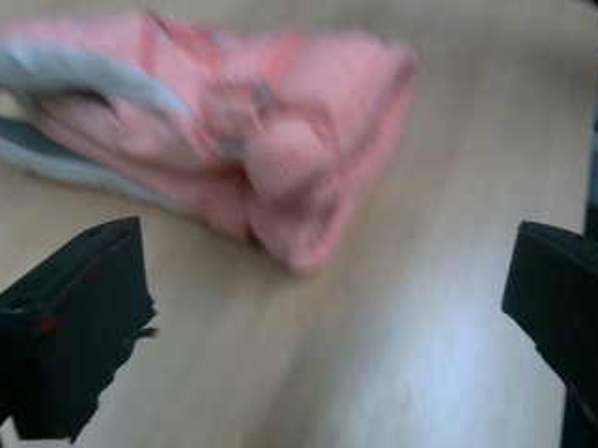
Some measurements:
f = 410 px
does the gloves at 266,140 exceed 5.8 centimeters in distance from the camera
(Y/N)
Y.
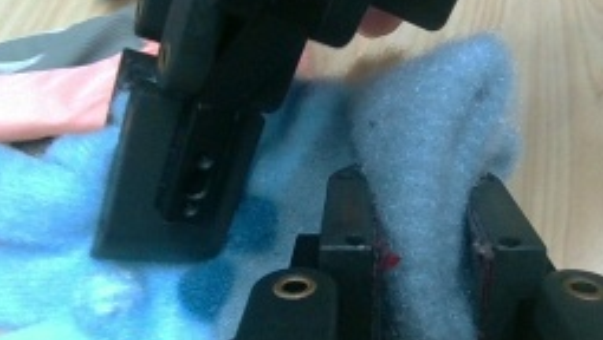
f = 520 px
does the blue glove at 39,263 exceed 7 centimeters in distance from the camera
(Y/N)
Y.
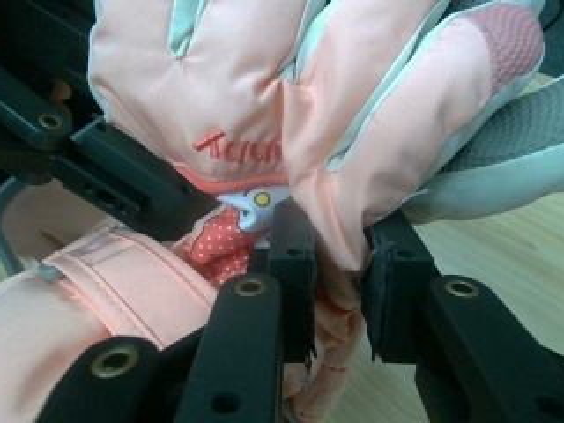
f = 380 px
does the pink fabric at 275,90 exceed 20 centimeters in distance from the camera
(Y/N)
N.
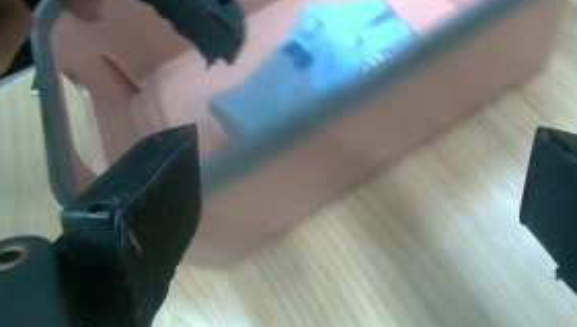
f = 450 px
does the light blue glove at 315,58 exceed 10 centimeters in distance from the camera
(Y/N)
Y.
